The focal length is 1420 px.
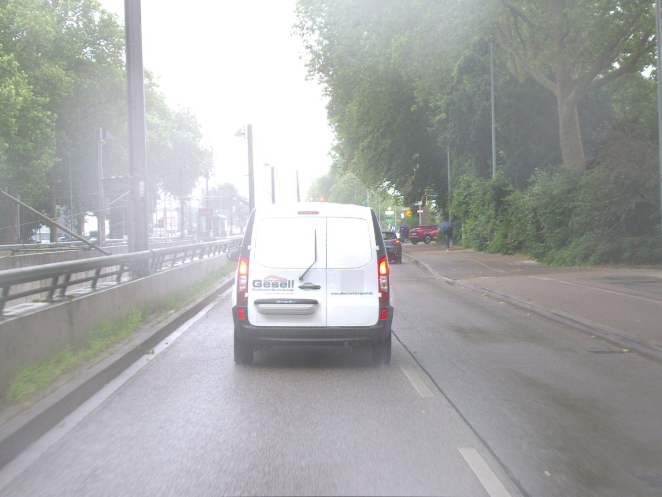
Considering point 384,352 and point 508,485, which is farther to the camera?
point 384,352

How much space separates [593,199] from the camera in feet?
158

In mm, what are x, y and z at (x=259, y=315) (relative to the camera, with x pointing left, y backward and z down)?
(742, -14622, 689)

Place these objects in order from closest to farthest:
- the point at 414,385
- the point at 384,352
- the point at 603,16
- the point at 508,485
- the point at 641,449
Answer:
the point at 508,485, the point at 641,449, the point at 414,385, the point at 384,352, the point at 603,16

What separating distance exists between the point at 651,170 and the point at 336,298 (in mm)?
29668

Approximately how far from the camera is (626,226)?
43.7 metres

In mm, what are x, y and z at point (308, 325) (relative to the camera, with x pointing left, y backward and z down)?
(234, -14596, 790)

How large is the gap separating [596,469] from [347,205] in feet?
19.9

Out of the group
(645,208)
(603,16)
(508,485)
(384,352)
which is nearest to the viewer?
(508,485)

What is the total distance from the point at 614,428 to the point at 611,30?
1558 inches

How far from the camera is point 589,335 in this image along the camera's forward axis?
20720 millimetres

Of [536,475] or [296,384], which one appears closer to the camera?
[536,475]

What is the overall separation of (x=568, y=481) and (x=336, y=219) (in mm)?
6314

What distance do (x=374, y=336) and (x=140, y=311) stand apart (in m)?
5.07

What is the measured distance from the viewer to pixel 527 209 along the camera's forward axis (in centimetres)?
5366

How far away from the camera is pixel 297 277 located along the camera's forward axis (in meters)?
14.6

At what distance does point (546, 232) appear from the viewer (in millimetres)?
51318

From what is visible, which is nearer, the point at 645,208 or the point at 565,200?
the point at 645,208

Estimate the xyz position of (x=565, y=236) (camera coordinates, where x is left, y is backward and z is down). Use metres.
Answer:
(-8.03, -48.65, -0.40)

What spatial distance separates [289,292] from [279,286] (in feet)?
0.38

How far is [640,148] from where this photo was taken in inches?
1781

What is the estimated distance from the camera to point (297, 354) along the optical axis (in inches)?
572

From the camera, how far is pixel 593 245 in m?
45.3
